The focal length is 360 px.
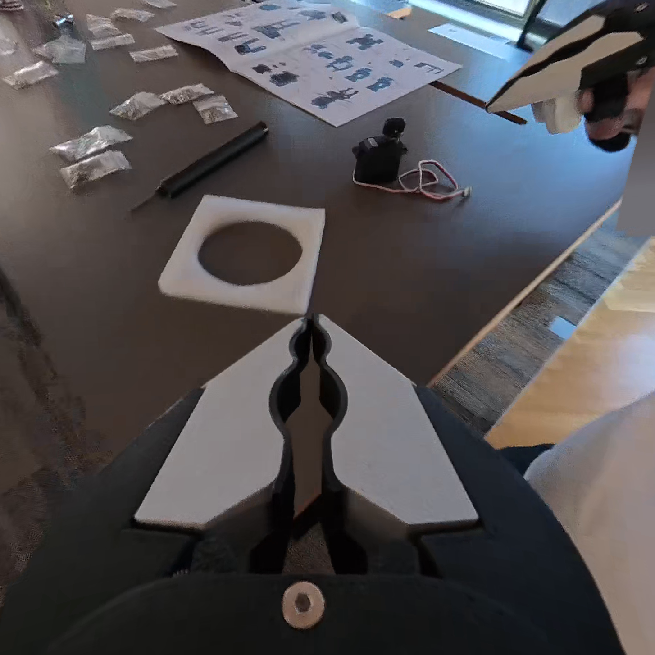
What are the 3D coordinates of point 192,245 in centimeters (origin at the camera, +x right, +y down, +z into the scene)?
(-11.5, -6.7, 30.8)

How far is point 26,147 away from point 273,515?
0.51 m

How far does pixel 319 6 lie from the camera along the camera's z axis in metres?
0.70

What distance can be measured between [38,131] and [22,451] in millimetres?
1230

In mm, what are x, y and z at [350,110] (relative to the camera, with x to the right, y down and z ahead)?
(29, -278, 496)

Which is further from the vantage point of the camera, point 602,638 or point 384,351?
point 384,351

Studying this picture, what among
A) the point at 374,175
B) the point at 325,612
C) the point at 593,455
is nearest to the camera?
the point at 325,612

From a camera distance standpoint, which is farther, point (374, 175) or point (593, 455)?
point (374, 175)

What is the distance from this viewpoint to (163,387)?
241 millimetres

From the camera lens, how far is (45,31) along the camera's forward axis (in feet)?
1.95

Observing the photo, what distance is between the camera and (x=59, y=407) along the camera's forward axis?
4.250 feet

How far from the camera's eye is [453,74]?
0.59m

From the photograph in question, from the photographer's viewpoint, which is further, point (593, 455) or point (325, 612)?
point (593, 455)

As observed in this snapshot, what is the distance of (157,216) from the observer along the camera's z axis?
13.64 inches

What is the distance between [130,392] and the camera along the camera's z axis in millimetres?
237

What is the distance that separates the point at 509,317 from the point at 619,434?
5.264 ft

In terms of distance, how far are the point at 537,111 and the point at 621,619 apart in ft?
1.30

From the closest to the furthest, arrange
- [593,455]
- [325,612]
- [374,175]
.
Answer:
[325,612]
[593,455]
[374,175]

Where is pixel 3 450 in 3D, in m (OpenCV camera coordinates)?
(-1.114, 0.428, 1.175)

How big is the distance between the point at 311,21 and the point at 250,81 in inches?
8.57

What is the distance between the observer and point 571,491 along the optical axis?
237mm

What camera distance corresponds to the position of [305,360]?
131 mm

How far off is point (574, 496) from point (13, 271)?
44.6 centimetres
